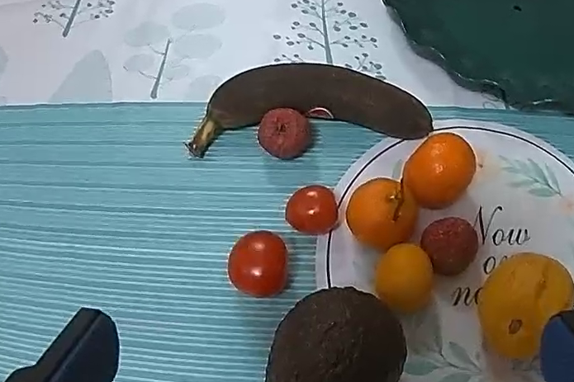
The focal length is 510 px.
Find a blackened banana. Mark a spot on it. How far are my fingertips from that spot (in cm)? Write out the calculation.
Where the fingertips would meet: pixel (322, 303), depth: about 13.1 cm
Blackened banana: pixel (324, 91), depth: about 31.4 cm
Forward = object depth - fingertip depth = 31.4 - 13.1 = 18.3 cm
Right of the fingertips: about 0.1 cm
Down from the fingertips: about -8.5 cm
Straight-line distance = sqrt(forward^2 + right^2 + down^2) = sqrt(18.3^2 + 0.1^2 + (-8.5)^2) = 20.2 cm
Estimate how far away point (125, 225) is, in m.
0.292
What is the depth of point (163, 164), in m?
0.316
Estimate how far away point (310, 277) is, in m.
0.278
